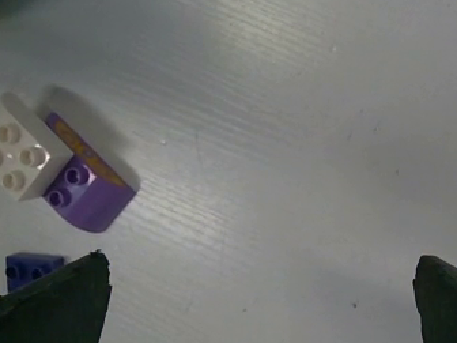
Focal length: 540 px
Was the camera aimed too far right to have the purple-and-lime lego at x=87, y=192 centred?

yes

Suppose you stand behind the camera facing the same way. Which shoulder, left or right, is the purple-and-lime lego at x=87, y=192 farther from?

right

